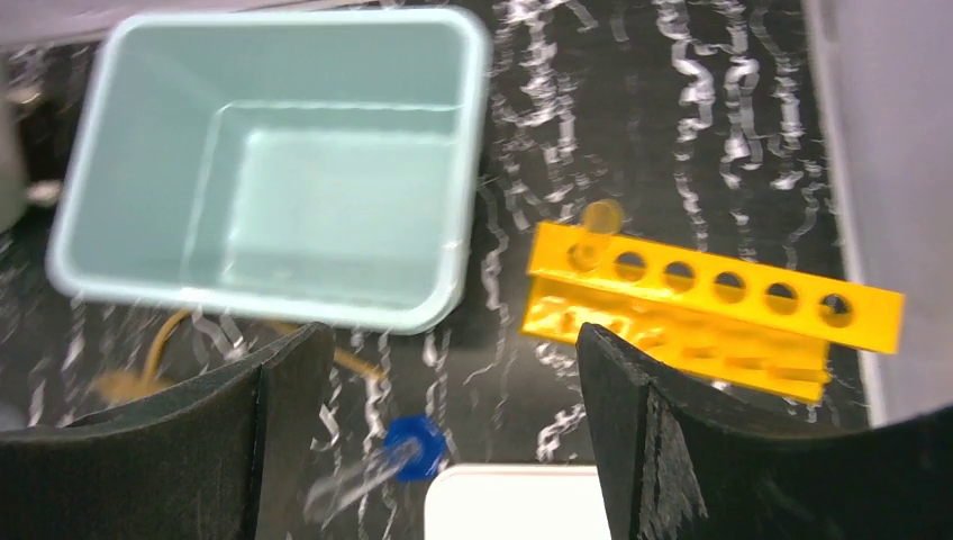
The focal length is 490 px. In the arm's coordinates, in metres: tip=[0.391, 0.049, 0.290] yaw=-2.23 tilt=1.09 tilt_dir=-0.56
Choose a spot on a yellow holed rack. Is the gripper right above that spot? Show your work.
Yellow holed rack: at (702, 303)
Spot straight below the gripper: (524, 362)
Offset right in the image ≈ 0.123 m
Offset up in the image ≈ 0.034 m
Image right, in the arm's axes = (cos(yaw), sin(yaw)) = (cos(-2.23), sin(-2.23)) = (-0.612, -0.790)
Image up, in the arm's axes = (-sin(yaw), cos(yaw)) = (0.790, -0.612)
Move = offset right × image right + offset up × image up = 0.123 × (-0.612, -0.790) + 0.034 × (0.790, -0.612) = (-0.048, -0.118) m
Goal = tip + move = (0.391, 0.049) + (-0.048, -0.118) = (0.343, -0.069) m
Length of the move = √((-0.048)² + (-0.118)²) = 0.127 m
Lined up (within 0.02 m)? 0.127 ≥ 0.02, so no
